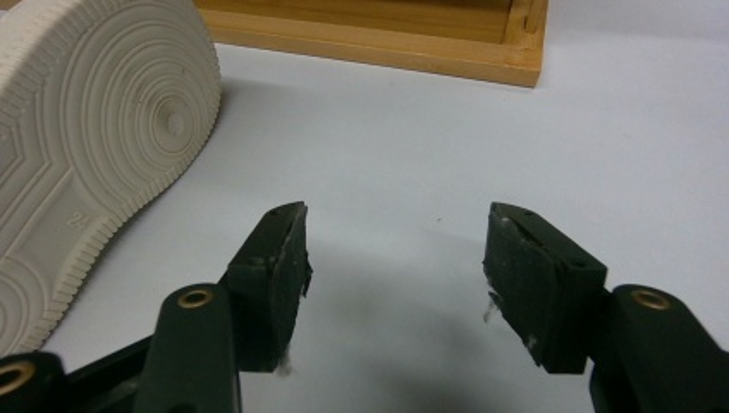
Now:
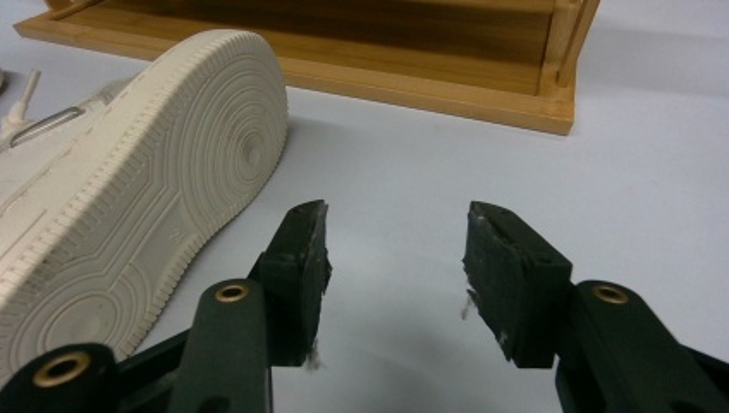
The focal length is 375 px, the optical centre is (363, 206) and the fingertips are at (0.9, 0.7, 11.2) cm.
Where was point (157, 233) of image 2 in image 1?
[45, 218]
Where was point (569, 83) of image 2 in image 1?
[538, 29]
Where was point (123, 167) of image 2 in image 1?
out of view
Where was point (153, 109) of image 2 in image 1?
[9, 66]
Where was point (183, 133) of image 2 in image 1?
[61, 97]
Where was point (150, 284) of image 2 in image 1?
[45, 278]
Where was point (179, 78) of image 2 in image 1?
[44, 26]
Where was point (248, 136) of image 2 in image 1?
[163, 101]
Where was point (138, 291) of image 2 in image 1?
[27, 287]
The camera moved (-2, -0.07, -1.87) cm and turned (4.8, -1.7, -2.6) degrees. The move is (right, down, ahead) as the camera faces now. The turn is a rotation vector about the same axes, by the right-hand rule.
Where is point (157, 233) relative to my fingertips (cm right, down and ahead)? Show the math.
In image 1: (45, 218)
Lens distortion: small
With the camera's turn undone = (45, 218) rotated by (-4.8, 1.7, 2.6) degrees = (61, 235)
Parallax in x = 61 - 157 = -96 px
Pixels from centre = 61 - 363 = -302 px
Depth = (focal length · move right - pixels from centre · move ahead) / parallax = (375 · (-2) - (-302) · (-1.87)) / (-96) = (-750 - 564.74) / (-96) = -1314.74 / (-96) = 13.7 cm
Right of the camera = (x - centre x) · depth / focal length = (157 - 363) · 13.7 / 375 = -7.5 cm
Down from the camera = (y - centre y) · depth / focal length = (233 - 206) · 13.7 / 375 = 1.0 cm
Offset = (right, down, depth) - fingertips = (-7.5, 1.0, 13.7) - (0.9, 0.7, 11.2) = (-8.4, 0.3, 2.5) cm
Between the fingers? no
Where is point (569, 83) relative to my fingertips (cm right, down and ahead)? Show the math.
In image 1: (538, 29)
Lens distortion: small
With the camera's turn undone = (538, 29) rotated by (-4.8, 1.7, 2.6) degrees = (552, 72)
Parallax in x = 552 - 569 = -17 px
Pixels from centre = 552 - 363 = 189 px
Depth = (focal length · move right - pixels from centre · move ahead) / parallax = (375 · (-2) - 189 · (-1.87)) / (-17) = (-750 - (-353.43)) / (-17) = -396.57 / (-17) = 23.3 cm
Right of the camera = (x - centre x) · depth / focal length = (569 - 363) · 23.3 / 375 = 12.8 cm
Down from the camera = (y - centre y) · depth / focal length = (83 - 206) · 23.3 / 375 = -7.6 cm
Offset = (right, down, depth) - fingertips = (12.8, -7.6, 23.3) - (0.9, 0.7, 11.2) = (11.9, -8.3, 12.1) cm
Between the fingers? no
